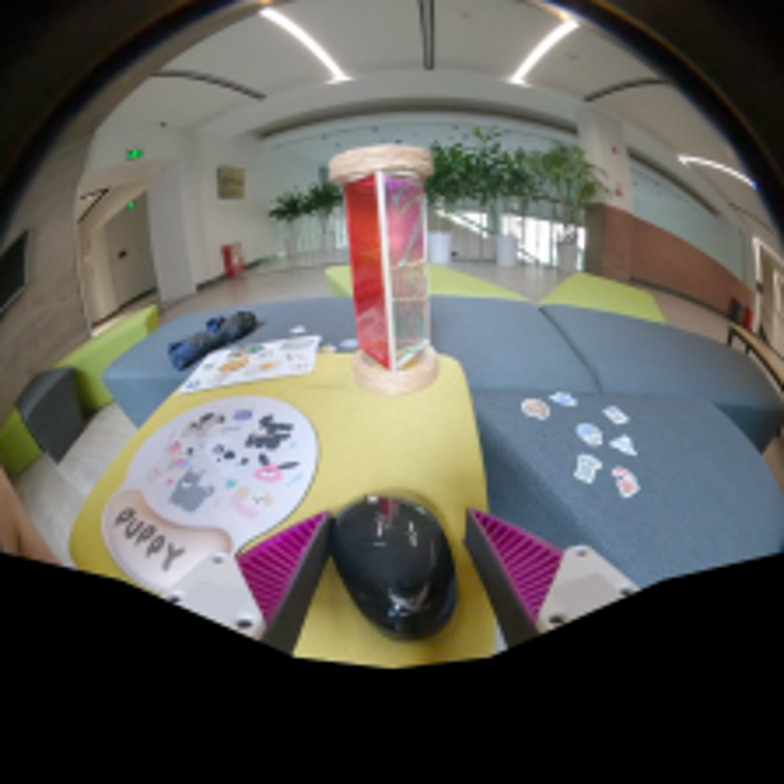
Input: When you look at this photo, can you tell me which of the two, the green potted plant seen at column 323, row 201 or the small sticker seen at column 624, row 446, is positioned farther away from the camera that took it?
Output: The green potted plant
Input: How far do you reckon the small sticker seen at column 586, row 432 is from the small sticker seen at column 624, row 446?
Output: Around 59 mm
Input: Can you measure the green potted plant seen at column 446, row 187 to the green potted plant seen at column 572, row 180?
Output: Around 1656 mm
